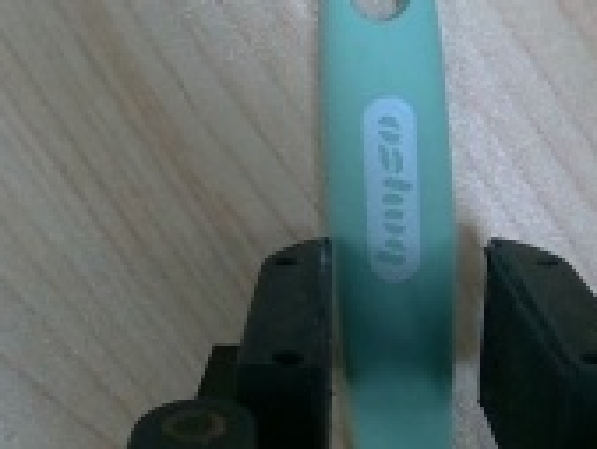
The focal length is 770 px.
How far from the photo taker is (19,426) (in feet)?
0.38

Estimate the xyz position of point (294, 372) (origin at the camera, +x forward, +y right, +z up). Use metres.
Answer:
(0.069, 0.000, -0.013)

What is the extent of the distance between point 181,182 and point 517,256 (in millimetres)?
49

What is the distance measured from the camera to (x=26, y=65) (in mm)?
109

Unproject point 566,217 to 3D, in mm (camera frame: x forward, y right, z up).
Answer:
(112, 40, 1)

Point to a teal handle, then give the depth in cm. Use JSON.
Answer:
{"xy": [397, 238], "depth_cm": 10.4}

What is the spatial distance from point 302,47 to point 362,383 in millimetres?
47

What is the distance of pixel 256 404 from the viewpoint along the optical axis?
0.07 metres

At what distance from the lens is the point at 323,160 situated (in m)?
0.11

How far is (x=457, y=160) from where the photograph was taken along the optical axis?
0.364 ft

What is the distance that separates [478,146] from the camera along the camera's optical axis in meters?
0.11

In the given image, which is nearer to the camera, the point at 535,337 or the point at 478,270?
the point at 535,337

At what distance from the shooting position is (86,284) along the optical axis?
11.3 centimetres

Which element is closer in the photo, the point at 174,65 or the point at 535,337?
the point at 535,337

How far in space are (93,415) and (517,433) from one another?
0.06 meters

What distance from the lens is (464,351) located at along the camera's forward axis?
10.6cm

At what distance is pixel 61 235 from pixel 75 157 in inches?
0.45

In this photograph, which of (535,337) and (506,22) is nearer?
(535,337)
